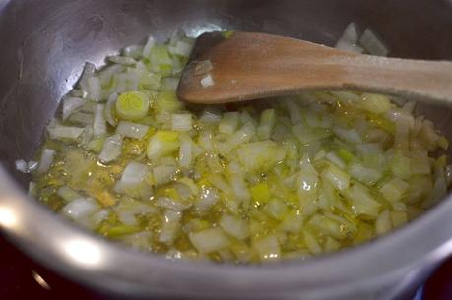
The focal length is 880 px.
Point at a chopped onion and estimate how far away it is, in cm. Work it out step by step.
Position in the image: (209, 240)
Edge pixels: (190, 240), (228, 240)
Span in pixels = 228 - 190 = 38 px
True span ~ 1.5 cm
Distance from the camera = focal length * true span / span in pixels = 880 * 1.5 / 38 = 34.7 cm
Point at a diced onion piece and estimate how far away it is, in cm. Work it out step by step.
Position in the image: (260, 155)
Edge pixels: (238, 157), (285, 152)
Span in pixels = sqrt((285 - 238)**2 + (157 - 152)**2) = 47 px
True span ~ 1.9 cm
Distance from the camera = focal length * true span / span in pixels = 880 * 1.9 / 47 = 35.6 cm
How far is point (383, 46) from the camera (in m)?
0.408
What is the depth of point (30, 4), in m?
0.368
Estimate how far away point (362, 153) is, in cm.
37.2
